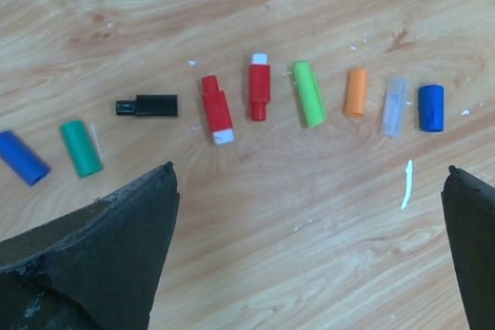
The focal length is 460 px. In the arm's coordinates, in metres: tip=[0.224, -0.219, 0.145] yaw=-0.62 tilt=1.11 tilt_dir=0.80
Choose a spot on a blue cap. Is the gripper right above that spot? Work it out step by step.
Blue cap: pixel (23, 161)
Spot straight below the gripper: (246, 195)
Offset right in the image ≈ -0.118 m
Offset up in the image ≈ 0.013 m
Image right, in the arm's axes = (cos(yaw), sin(yaw)) = (cos(-0.62), sin(-0.62)) = (0.814, -0.581)
Image up, in the arm's axes = (-sin(yaw), cos(yaw)) = (0.581, 0.814)
Move = offset right * image right + offset up * image up = -0.118 * (0.814, -0.581) + 0.013 * (0.581, 0.814) = (-0.088, 0.079) m
Target = tip + move = (0.224, -0.219) + (-0.088, 0.079) = (0.136, -0.140) m
Length of the move = sqrt((-0.088)^2 + 0.079^2) = 0.118 m
Lined up (within 0.02 m)? 0.118 >= 0.02, so no
